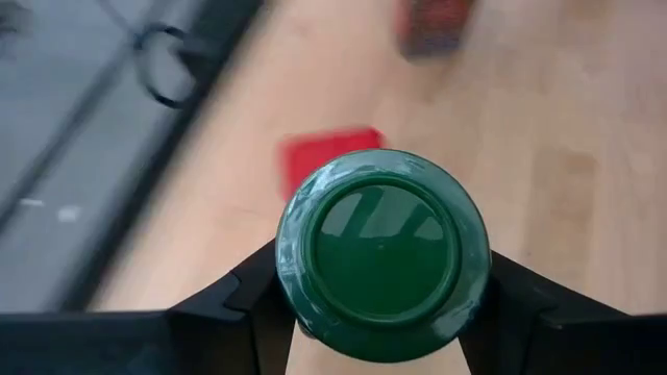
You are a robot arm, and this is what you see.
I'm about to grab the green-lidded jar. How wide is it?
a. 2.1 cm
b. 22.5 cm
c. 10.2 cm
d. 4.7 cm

d

